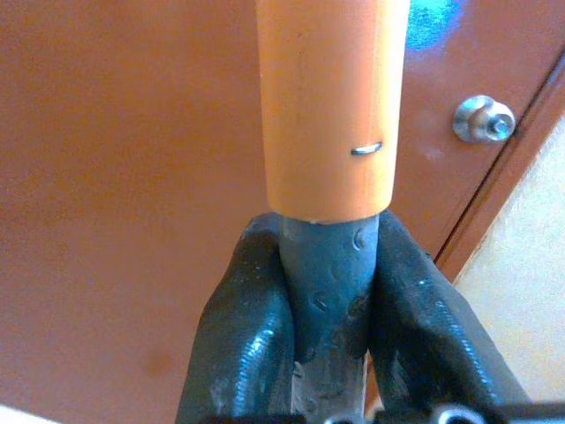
How far is the spot at pixel [489, 41] from me, looking through this camera? Reply in plain English.
Answer: By my estimate, the spot at pixel [489, 41] is 40.5 cm from the camera.
Would the spot at pixel [172, 153] be more than 100 cm from the camera in this shot?
Answer: no
quick q: the spot at pixel [296, 342] under 4 cm from the cam?
Answer: no
